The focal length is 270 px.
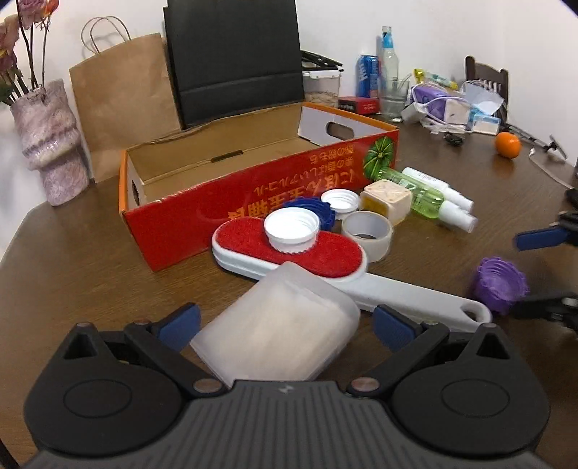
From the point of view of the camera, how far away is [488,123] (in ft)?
1.736

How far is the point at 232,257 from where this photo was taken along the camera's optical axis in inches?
7.94

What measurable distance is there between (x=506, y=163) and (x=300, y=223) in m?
0.495

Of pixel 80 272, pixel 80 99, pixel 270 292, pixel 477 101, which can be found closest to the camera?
pixel 270 292

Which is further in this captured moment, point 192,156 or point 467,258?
point 192,156

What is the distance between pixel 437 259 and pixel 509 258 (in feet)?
0.302

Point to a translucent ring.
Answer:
(366, 235)

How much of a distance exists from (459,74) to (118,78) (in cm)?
119.4

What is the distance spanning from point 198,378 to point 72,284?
0.877 feet

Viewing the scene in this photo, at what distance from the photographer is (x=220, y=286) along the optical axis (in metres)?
0.214

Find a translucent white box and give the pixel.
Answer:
(278, 339)

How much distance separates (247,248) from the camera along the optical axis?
0.204 m

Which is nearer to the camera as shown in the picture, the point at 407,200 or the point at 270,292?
the point at 270,292

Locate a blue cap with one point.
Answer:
[318, 213]

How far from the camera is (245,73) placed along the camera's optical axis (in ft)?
1.424

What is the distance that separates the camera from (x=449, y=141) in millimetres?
460

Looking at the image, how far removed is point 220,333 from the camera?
0.444 ft

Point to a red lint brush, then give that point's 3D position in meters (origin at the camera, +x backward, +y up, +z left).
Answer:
(325,253), at (-0.195, -0.009, -0.027)

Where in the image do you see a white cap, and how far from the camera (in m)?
(291, 229), 0.192 m

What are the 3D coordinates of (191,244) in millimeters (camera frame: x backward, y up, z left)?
(-229, -4, 86)

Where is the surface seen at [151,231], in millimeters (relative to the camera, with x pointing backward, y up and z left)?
(-199, 8, 110)

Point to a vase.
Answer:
[50, 144]

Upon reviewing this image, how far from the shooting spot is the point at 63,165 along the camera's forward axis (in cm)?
36.1
